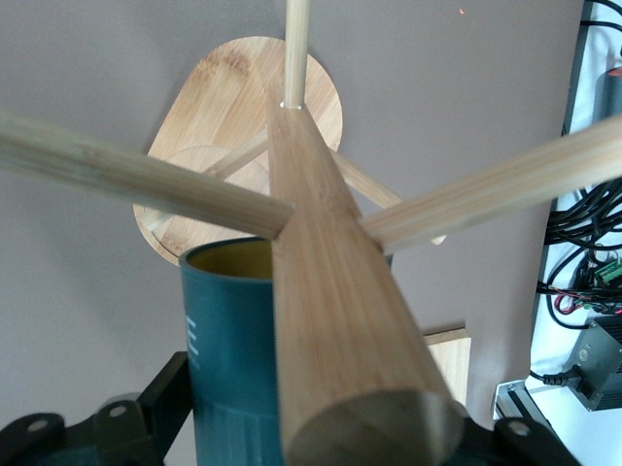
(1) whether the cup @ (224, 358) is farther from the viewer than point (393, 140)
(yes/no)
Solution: No.
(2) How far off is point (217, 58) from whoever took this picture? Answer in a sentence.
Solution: Relative to the camera, point (217, 58) sits at a depth of 10.7 inches.
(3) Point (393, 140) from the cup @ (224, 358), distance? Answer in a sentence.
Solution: The estimated distance from the cup @ (224, 358) to point (393, 140) is 11.0 inches.
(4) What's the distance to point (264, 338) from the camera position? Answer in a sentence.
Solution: The camera is separated from point (264, 338) by 3.3 inches.
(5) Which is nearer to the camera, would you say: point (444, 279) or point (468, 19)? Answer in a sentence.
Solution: Comparing point (444, 279) and point (468, 19), the smaller distance from the camera belongs to point (468, 19).
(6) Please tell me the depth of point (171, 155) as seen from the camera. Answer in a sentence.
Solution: Point (171, 155) sits 11.9 inches from the camera.
